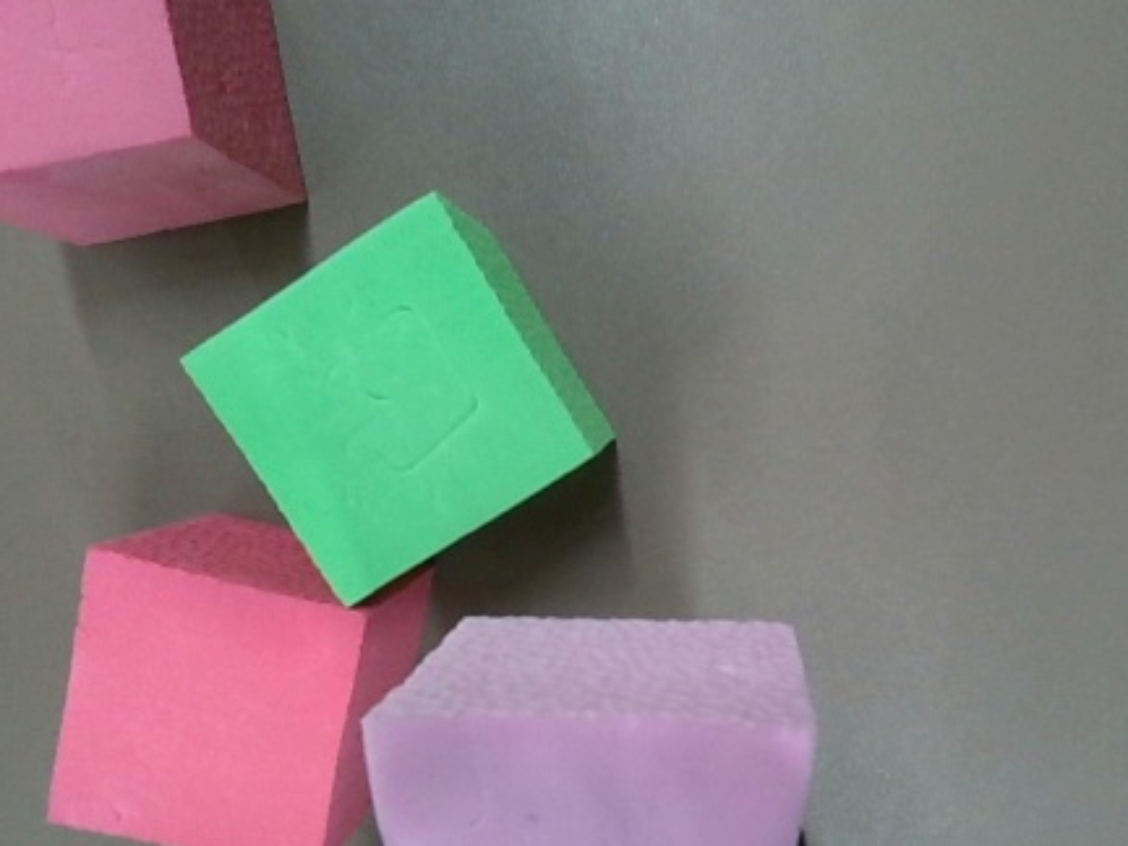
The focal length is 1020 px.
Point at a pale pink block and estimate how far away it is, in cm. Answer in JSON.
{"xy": [588, 784], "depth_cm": 13.1}
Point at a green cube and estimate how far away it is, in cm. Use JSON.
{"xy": [403, 398], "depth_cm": 20.0}
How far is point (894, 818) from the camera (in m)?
0.276
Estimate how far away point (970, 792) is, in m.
0.274
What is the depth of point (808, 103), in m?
0.249
